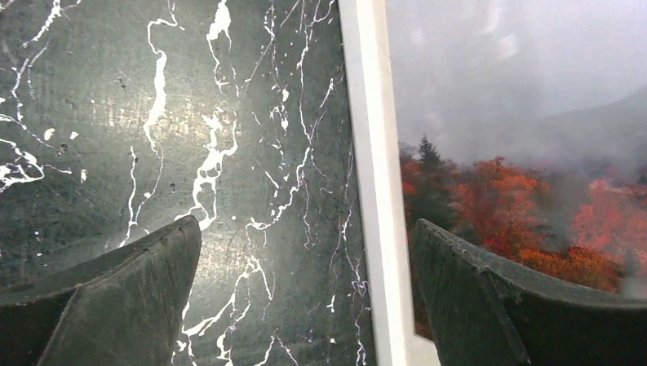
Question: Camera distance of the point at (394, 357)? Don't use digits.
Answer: Thirty-four centimetres

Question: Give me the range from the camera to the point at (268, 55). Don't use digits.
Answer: Twenty-six centimetres

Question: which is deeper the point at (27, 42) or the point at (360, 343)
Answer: The point at (360, 343)

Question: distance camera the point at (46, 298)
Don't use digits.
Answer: Six centimetres

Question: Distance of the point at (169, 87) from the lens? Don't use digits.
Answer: Twenty-two centimetres

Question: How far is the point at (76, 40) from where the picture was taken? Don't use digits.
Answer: Nineteen centimetres

